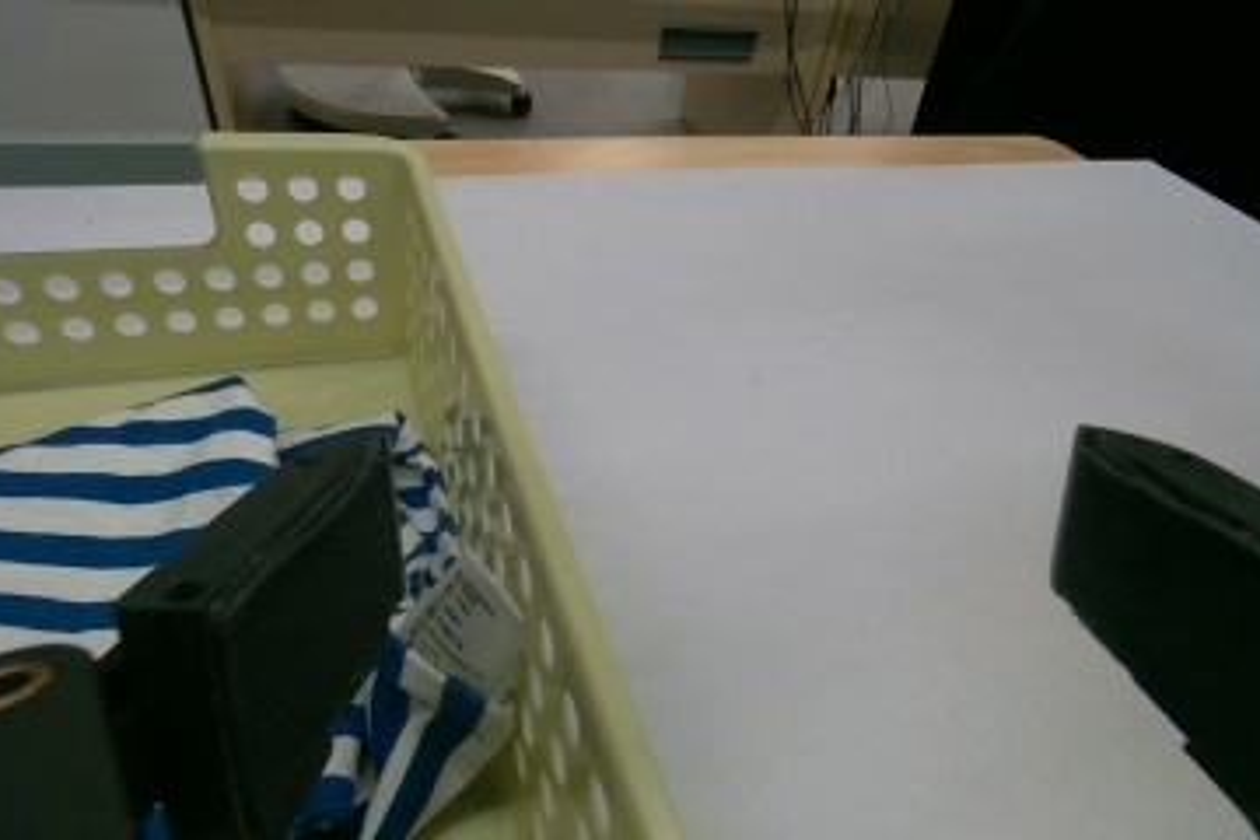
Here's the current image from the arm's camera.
From this photo, how wide is the small white printed care label seen at (x=467, y=617), in cm? Answer in JSON. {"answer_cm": 2.4}
Can you tell how far the blue-and-white striped cloth seen at (x=43, y=519) is from the camera, in cm? Answer in JSON. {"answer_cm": 19.0}
The small white printed care label seen at (x=467, y=617) is how far from the camera, in cm? Answer in JSON. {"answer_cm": 15.8}
